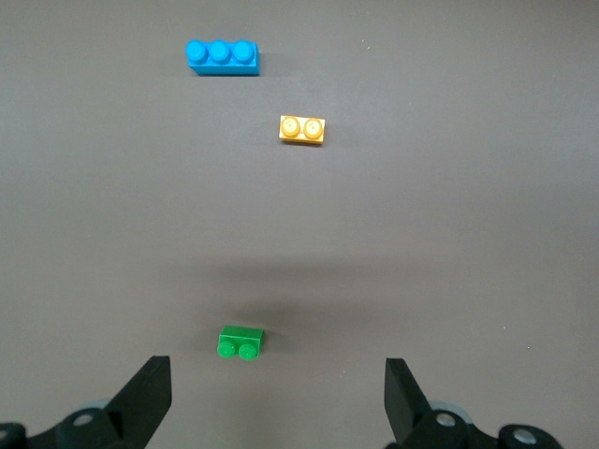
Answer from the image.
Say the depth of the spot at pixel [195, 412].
60.7 cm
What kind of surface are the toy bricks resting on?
They are resting on a plain, smooth grey surface.
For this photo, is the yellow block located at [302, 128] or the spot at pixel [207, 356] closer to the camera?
the yellow block located at [302, 128]
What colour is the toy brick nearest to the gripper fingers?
The brick nearest to the gripper fingers is green.
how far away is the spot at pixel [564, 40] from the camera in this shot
52.3 cm
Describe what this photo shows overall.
A few toy building bricks lie spread out on a plain surface, seen from above. Two black gripper fingers reach in from the bottom corners, and soft shadows fall across the surface.
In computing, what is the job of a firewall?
A firewall monitors network traffic and blocks connections that its rules don't allow.
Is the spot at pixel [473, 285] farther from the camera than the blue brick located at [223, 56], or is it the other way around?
the spot at pixel [473, 285]
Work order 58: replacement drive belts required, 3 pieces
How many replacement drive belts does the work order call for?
3 pieces
